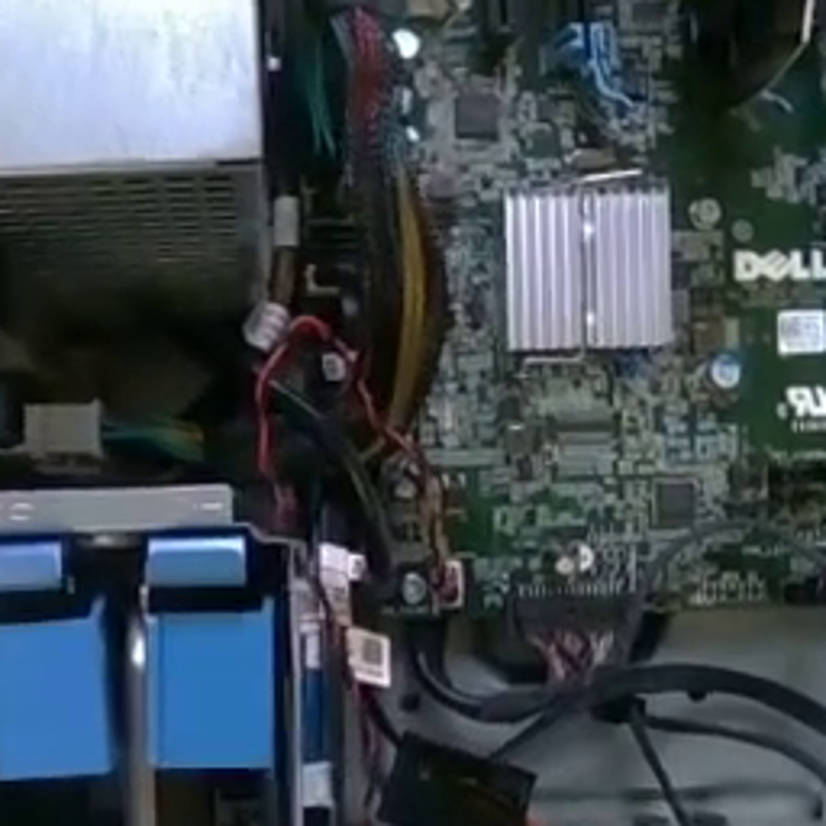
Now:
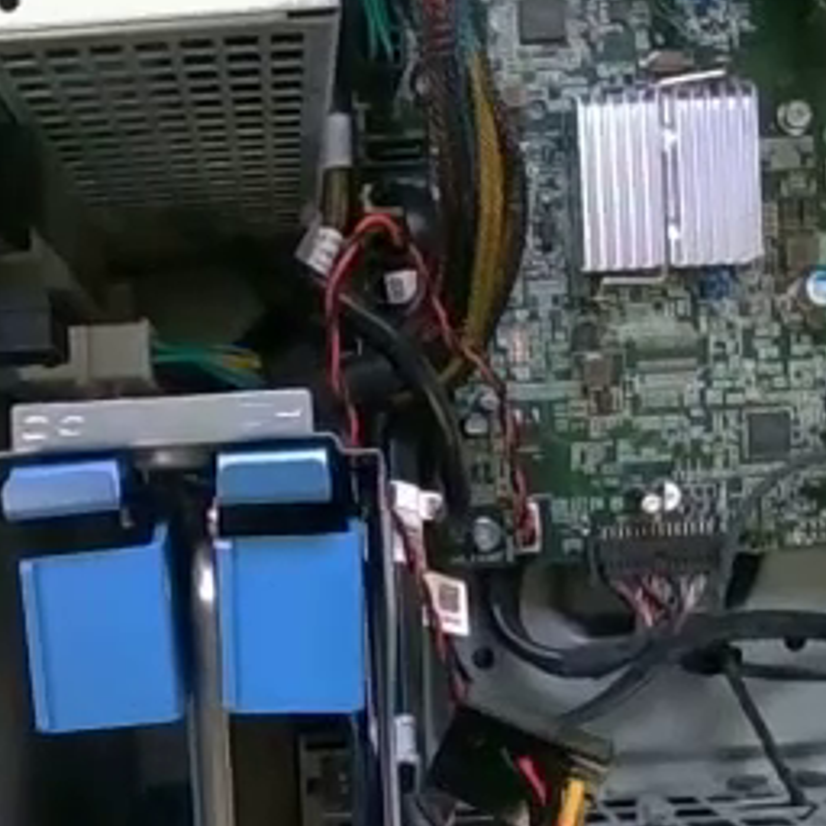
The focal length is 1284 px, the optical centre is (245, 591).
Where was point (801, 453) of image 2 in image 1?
[705, 521]
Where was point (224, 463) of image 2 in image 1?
[154, 548]
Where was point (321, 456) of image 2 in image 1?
[238, 545]
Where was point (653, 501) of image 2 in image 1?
[567, 563]
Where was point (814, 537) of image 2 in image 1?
[714, 598]
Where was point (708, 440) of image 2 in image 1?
[620, 507]
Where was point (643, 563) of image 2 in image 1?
[557, 619]
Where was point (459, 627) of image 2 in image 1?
[381, 678]
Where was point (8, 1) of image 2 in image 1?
out of view
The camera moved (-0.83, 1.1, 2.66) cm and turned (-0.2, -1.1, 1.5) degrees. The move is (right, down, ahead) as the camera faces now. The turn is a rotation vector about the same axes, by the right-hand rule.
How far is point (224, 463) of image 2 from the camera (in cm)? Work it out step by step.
Match in image 1: (154, 548)
Lens distortion: small
Corrected for the turn = (154, 548) rotated by (0.2, 1.1, -1.5) degrees = (178, 546)
Parallax in y = 546 − 463 = 83 px
Pixels from centre = 546 − 591 = -45 px
Depth = (focal length × move down − pixels from centre × move ahead) ÷ parallax = (1284 × 1.1 − (-45) × 2.66) ÷ 83 = (1412.4 − (-119.7)) ÷ 83 = 1532.1 ÷ 83 = 18.5 cm
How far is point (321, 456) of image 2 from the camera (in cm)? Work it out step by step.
Match in image 1: (238, 545)
Lens distortion: small
Corrected for the turn = (238, 545) rotated by (0.2, 1.1, -1.5) degrees = (261, 540)
Parallax in y = 540 − 456 = 84 px
Pixels from centre = 540 − 591 = -51 px
Depth = (focal length × move down − pixels from centre × move ahead) ÷ parallax = (1284 × 1.1 − (-51) × 2.66) ÷ 84 = (1412.4 − (-135.66)) ÷ 84 = 1548.06 ÷ 84 = 18.4 cm
